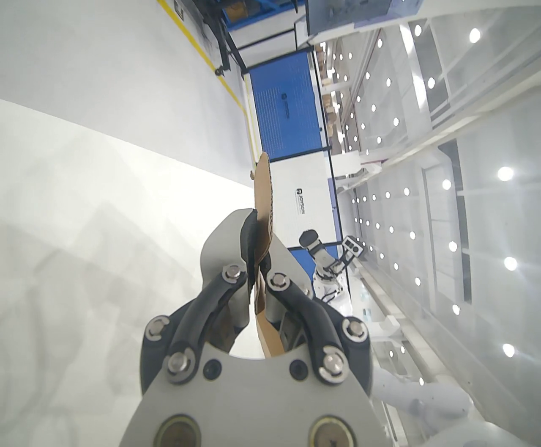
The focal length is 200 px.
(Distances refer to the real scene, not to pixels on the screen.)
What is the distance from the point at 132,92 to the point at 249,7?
226.8cm

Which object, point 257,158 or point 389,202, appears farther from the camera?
point 389,202

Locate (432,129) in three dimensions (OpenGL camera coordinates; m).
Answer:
(3.159, 1.769, -3.479)

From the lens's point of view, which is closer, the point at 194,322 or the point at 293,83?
the point at 194,322

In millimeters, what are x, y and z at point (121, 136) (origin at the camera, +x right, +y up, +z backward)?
(-646, 423, -921)

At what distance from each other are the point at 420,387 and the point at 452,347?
5.182 metres

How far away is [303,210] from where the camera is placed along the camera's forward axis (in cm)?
314.4

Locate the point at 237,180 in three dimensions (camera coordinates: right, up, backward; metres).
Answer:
(-0.251, 0.547, -2.389)

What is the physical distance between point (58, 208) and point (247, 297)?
0.556 feet

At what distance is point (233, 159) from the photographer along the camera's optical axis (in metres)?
2.339

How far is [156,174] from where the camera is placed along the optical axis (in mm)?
261

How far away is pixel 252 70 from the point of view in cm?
324.9

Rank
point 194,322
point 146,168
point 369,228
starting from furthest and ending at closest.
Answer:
point 369,228
point 146,168
point 194,322

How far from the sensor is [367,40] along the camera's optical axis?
12.327 feet

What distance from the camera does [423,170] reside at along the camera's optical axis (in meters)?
4.196

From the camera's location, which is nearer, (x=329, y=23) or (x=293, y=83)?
(x=329, y=23)

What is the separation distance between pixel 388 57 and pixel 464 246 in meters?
4.023

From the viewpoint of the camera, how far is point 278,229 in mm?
3297

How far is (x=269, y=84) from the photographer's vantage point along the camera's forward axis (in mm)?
3184

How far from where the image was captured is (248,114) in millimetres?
3221

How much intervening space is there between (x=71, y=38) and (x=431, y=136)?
15.472ft

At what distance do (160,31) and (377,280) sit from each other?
23.464ft

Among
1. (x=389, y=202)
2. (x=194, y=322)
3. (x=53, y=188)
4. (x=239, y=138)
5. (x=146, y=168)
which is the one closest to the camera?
(x=194, y=322)
